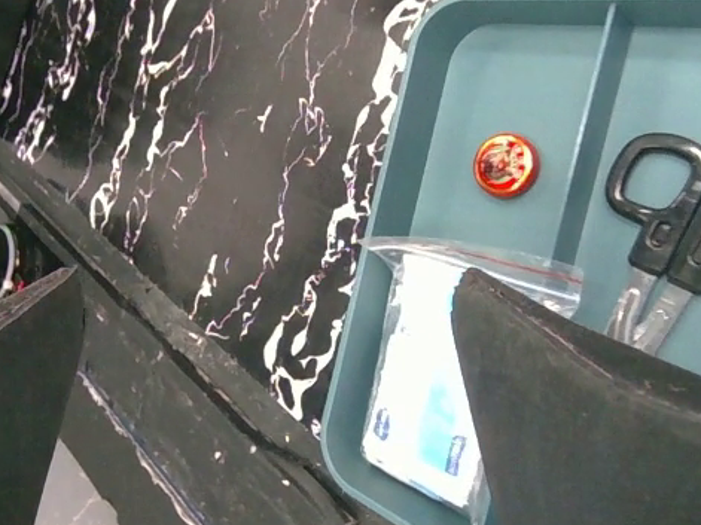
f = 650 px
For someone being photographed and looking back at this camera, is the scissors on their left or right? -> left
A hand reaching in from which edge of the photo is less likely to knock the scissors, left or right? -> left
